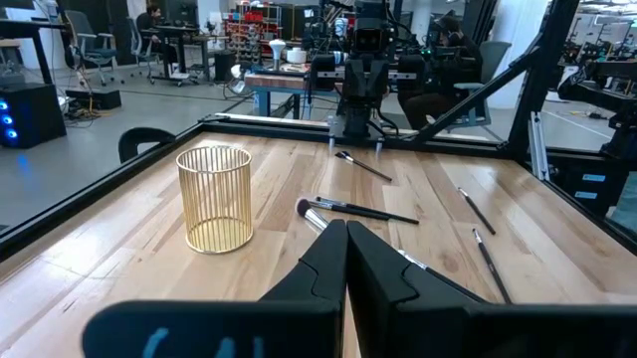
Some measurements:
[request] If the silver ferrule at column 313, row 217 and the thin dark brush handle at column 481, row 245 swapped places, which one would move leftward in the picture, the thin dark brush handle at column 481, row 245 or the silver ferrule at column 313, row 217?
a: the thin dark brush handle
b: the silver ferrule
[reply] a
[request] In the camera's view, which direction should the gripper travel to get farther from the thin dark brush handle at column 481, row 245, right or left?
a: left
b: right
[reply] a
